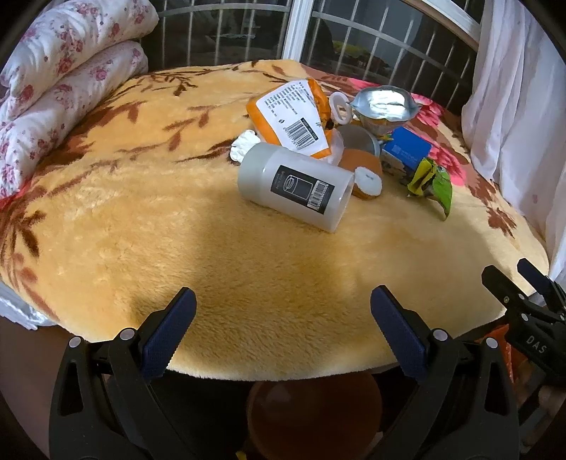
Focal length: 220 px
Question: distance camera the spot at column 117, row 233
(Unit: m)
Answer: approximately 0.126 m

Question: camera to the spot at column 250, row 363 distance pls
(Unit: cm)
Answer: approximately 11.0 cm

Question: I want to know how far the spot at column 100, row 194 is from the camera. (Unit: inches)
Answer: approximately 5.7 in

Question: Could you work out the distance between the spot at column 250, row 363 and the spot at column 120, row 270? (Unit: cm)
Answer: approximately 10.3 cm

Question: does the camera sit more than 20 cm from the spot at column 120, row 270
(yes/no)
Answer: no

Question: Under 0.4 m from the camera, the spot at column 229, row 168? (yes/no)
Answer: yes

